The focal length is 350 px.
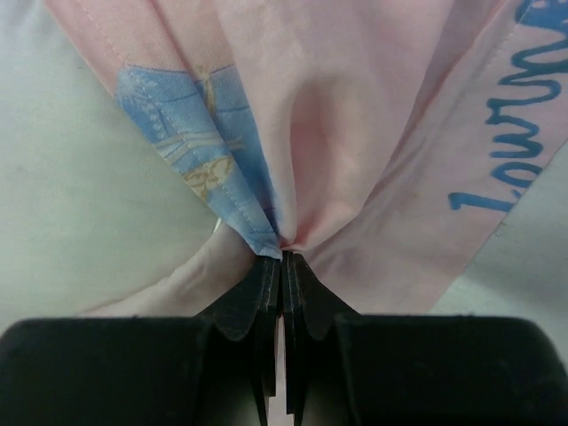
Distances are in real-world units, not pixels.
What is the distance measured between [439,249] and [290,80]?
0.114m

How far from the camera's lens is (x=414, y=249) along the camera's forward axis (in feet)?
0.580

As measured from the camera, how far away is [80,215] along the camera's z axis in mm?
165

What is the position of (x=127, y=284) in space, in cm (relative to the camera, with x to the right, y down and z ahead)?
(-7.5, 3.5, 16.8)

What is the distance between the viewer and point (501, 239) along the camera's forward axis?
0.500 feet

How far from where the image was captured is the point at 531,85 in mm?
138

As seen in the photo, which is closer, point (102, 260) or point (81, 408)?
point (81, 408)

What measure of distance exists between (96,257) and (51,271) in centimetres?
2.6

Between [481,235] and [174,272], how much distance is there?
0.142 m

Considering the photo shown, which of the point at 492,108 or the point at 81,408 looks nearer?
the point at 81,408

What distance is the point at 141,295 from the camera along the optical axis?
0.542 ft

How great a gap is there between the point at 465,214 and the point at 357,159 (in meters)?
0.066

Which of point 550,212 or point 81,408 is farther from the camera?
point 550,212

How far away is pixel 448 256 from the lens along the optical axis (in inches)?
6.68

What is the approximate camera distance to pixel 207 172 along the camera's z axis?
0.462 feet

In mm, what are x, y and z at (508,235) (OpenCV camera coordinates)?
(99, 10, 150)

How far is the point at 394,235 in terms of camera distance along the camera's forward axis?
17.7 cm
